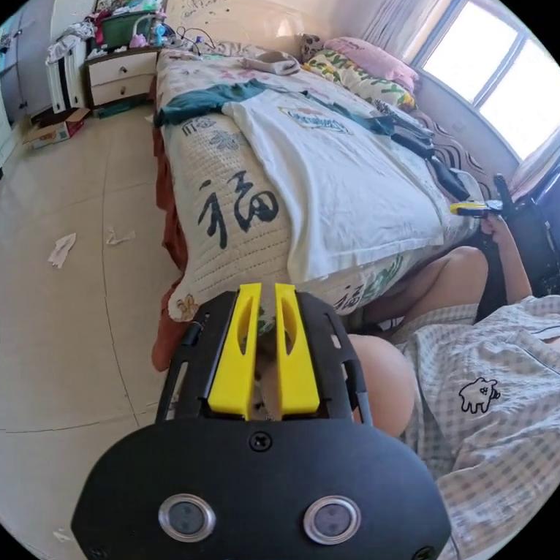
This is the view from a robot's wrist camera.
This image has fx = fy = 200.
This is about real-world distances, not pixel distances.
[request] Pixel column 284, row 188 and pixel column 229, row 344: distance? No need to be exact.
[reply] 20 centimetres
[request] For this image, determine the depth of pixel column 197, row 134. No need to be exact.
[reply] 28 centimetres
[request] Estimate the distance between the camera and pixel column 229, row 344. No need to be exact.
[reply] 8 centimetres
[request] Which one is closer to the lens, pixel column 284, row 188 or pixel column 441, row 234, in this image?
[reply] pixel column 284, row 188
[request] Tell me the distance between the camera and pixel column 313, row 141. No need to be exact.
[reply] 37 centimetres
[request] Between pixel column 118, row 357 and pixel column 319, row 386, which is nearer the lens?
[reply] pixel column 319, row 386
